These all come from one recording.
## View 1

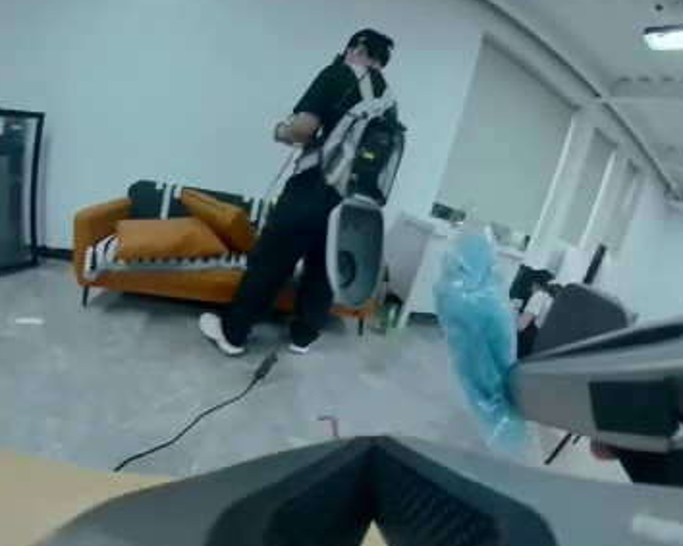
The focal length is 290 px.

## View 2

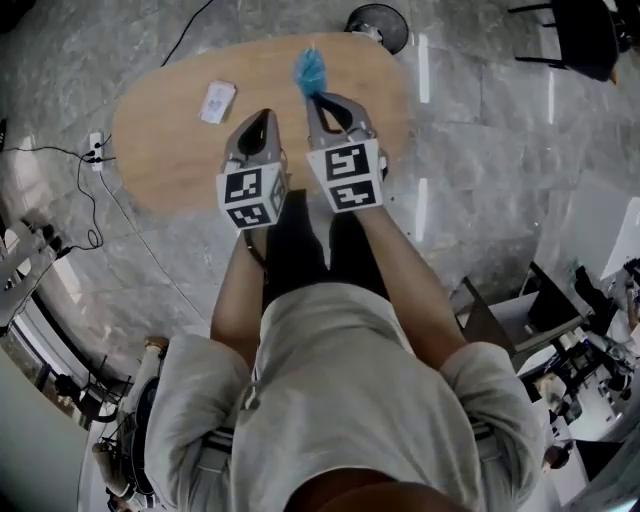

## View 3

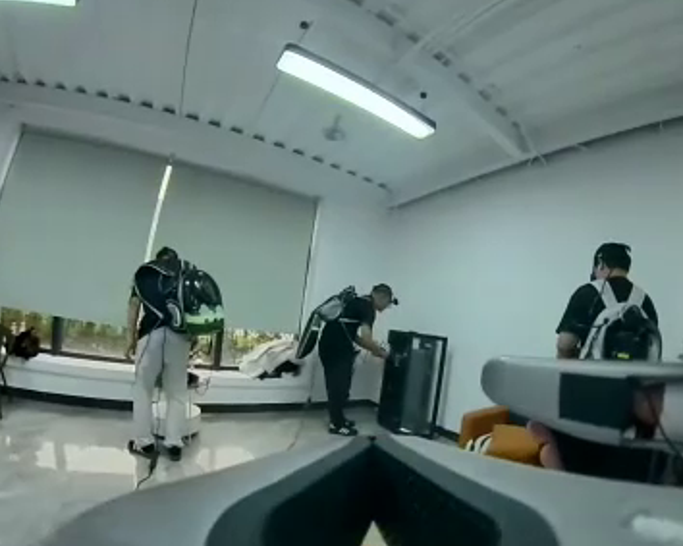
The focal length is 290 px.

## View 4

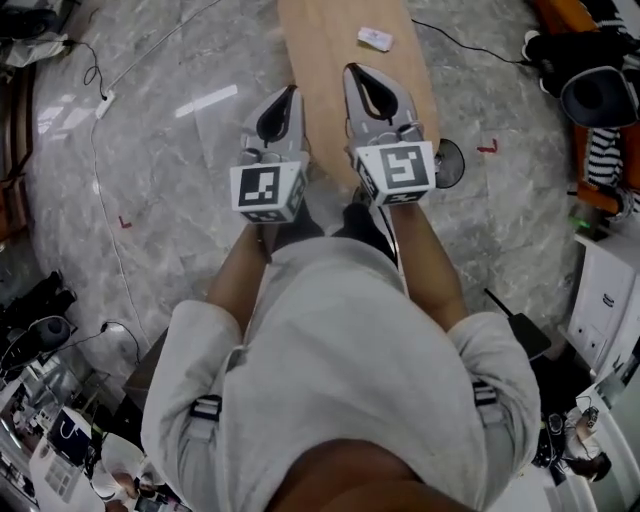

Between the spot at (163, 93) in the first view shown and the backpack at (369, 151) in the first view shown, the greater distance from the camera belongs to the spot at (163, 93) in the first view shown.
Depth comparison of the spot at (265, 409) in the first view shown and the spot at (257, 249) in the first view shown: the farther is the spot at (257, 249) in the first view shown.
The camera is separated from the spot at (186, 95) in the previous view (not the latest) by 2.3 m.
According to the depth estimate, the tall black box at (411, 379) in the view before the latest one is 2.5 m from the camera.
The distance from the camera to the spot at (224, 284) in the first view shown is 1.4 m.
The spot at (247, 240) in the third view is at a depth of 3.1 m.
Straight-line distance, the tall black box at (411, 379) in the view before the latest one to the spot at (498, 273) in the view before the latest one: 1.2 m.
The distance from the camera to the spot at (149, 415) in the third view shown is 1.6 m.
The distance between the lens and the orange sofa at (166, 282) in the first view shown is 1.3 m.
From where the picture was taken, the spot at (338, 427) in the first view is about 1.1 m away.
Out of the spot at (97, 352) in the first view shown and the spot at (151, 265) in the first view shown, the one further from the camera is the spot at (151, 265) in the first view shown.
